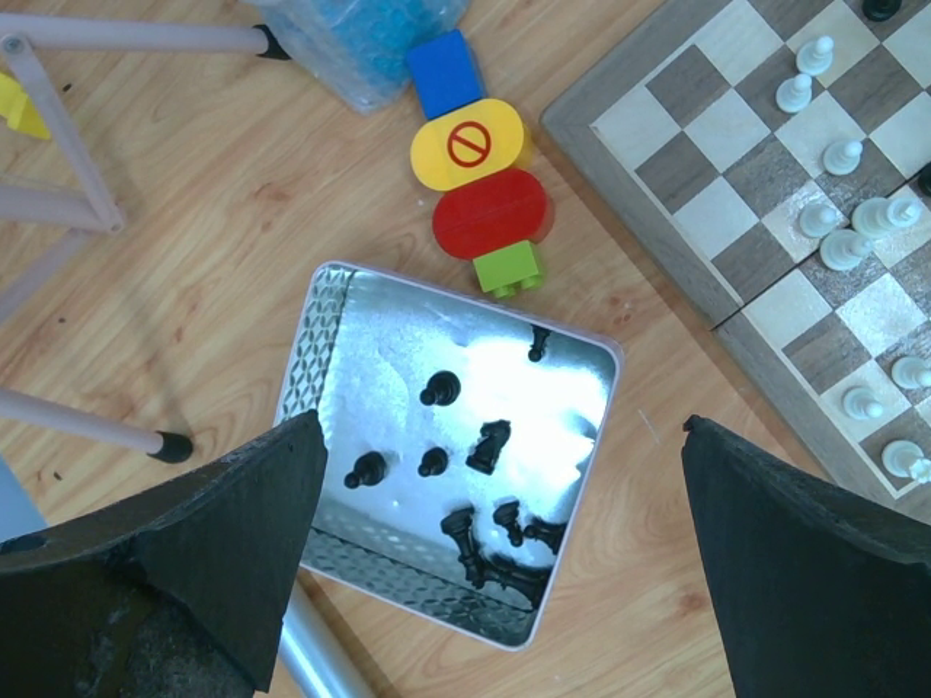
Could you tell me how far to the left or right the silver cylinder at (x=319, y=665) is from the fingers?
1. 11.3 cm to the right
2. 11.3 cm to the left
2. 11.3 cm to the left
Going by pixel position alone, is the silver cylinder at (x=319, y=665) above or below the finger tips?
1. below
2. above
1. below
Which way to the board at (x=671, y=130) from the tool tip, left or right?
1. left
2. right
2. right
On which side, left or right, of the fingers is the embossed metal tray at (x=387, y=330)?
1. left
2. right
1. left
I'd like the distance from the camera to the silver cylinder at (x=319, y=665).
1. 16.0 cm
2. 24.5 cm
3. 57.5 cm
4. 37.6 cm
4. 37.6 cm
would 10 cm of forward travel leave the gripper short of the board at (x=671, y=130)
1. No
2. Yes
2. Yes
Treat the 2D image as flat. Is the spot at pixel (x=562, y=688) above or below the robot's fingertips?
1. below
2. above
1. below
